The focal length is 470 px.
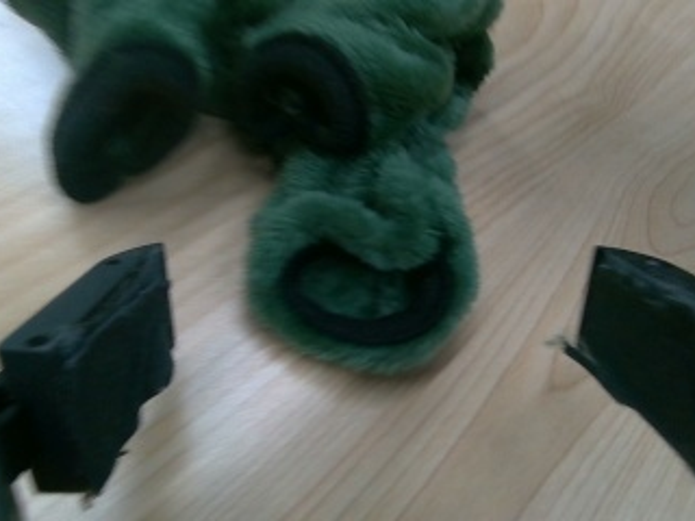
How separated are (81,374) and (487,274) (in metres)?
0.117

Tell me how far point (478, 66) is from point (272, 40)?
0.283 ft

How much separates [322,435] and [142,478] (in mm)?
40

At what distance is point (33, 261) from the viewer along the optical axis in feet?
0.388

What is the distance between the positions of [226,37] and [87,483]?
127mm

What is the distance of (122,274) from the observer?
0.078 m

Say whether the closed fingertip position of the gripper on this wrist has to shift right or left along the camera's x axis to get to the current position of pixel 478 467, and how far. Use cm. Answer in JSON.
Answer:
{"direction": "right", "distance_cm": 2.6}

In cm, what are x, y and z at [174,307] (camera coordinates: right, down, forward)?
(-4.5, 1.2, 12.0)

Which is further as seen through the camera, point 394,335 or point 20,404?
point 394,335

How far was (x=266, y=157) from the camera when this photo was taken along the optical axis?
0.510 ft

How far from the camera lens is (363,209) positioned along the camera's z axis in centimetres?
12.3

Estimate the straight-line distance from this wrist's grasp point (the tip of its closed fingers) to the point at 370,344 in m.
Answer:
0.015

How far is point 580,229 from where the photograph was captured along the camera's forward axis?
168 mm

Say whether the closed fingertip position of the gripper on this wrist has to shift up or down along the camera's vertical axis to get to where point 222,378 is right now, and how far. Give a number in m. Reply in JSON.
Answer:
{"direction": "down", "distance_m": 0.021}

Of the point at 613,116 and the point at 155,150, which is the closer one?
the point at 155,150

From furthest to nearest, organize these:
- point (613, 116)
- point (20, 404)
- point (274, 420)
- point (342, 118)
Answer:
point (613, 116) > point (342, 118) > point (274, 420) > point (20, 404)

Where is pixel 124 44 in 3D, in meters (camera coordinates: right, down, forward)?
(-0.058, -0.056, 0.120)

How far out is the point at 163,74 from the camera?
121 mm

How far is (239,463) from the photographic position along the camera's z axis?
10.2cm

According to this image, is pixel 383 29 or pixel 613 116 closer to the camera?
pixel 383 29

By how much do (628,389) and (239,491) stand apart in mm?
78

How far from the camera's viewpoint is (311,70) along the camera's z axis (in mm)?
129

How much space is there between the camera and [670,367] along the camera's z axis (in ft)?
0.243

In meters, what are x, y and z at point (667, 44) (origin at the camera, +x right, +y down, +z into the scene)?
(0.180, -0.121, 0.270)

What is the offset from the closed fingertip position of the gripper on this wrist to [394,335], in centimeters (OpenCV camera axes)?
(0.7, 1.1, 0.7)

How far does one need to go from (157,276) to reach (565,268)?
0.127m

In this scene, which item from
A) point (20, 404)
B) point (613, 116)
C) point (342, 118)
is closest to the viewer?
point (20, 404)
